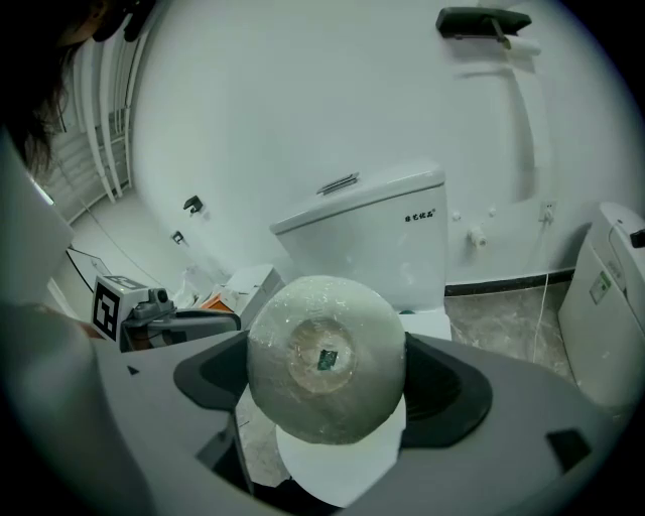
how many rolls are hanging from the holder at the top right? there's one white roll hanging there.
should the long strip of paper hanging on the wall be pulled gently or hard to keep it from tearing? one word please gently
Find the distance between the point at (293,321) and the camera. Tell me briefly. Around 0.073 meters.
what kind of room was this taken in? it looks like a bathroom with white walls.
